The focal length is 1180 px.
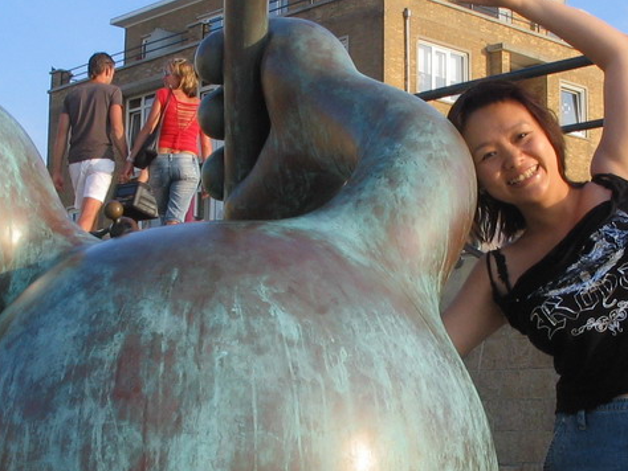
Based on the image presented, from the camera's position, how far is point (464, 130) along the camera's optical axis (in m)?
1.96

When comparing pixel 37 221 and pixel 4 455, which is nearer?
pixel 4 455

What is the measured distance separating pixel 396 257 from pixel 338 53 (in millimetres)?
398

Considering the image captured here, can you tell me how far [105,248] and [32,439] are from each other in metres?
0.25

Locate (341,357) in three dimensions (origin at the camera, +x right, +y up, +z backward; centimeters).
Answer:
(3, -11, -109)

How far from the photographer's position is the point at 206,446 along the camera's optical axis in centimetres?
103

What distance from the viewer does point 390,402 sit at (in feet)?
3.57

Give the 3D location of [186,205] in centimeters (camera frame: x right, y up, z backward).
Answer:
(-73, 17, -681)

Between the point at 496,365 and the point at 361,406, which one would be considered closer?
the point at 361,406

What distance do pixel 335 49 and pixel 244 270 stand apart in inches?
21.6

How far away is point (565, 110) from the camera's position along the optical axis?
29.0 meters

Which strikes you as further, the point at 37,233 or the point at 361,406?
the point at 37,233

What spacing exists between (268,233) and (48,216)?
32cm

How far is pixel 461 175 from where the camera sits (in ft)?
4.68

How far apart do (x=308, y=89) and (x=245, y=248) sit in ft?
1.40

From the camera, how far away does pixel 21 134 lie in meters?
1.43

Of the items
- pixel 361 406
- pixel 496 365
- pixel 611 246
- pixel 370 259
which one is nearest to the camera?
pixel 361 406

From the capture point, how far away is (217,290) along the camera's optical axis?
1.11m

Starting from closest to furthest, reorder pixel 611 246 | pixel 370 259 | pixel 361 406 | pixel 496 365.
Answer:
pixel 361 406 → pixel 370 259 → pixel 611 246 → pixel 496 365

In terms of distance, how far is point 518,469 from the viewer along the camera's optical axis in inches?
221

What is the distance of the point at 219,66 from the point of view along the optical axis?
1696 mm

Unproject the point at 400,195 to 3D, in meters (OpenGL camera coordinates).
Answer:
(0.10, 0.05, -1.34)

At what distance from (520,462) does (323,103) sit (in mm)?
4476
